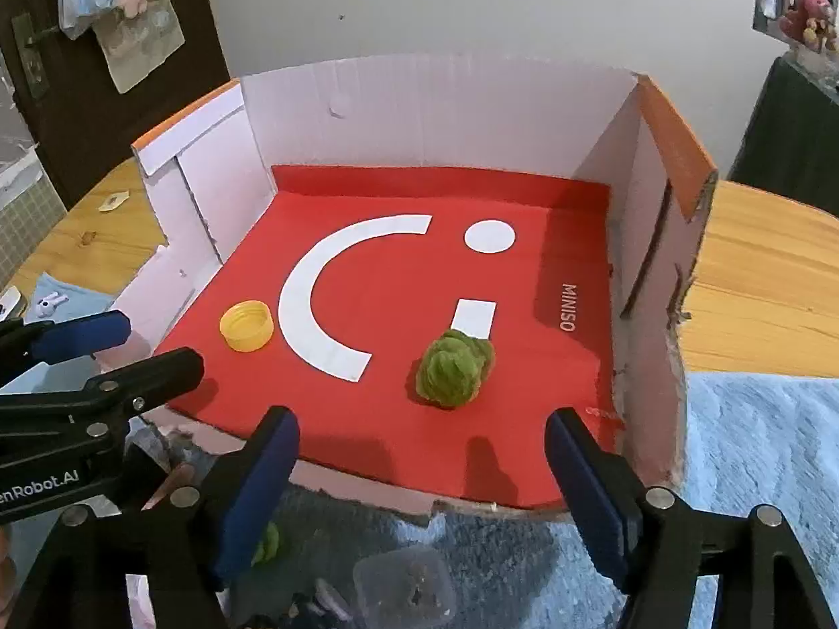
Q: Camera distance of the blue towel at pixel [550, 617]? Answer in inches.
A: Approx. 4.6 inches
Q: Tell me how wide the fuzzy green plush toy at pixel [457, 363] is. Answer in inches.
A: Approx. 1.0 inches
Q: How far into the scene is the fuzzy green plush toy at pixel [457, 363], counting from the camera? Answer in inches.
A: Approx. 6.4 inches
